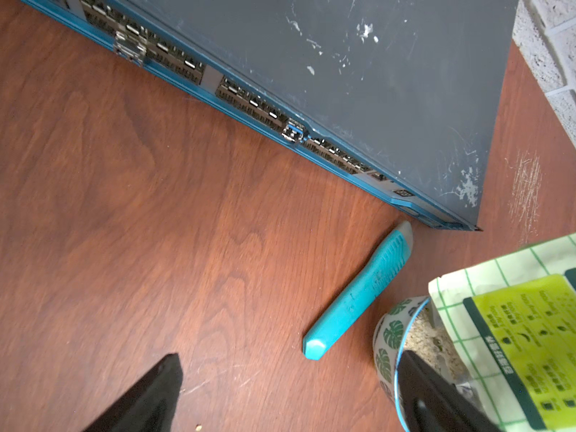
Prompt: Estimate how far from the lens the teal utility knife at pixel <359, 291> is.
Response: Maybe 21.6 centimeters.

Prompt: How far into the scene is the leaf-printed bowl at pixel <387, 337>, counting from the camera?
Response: The leaf-printed bowl at pixel <387, 337> sits about 20.6 centimeters away.

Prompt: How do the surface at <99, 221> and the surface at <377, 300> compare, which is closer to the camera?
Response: The surface at <99, 221> is nearer the lens.

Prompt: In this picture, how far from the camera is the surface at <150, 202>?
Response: 15.3 centimeters from the camera.

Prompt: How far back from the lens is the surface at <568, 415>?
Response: Around 12.6 centimeters.

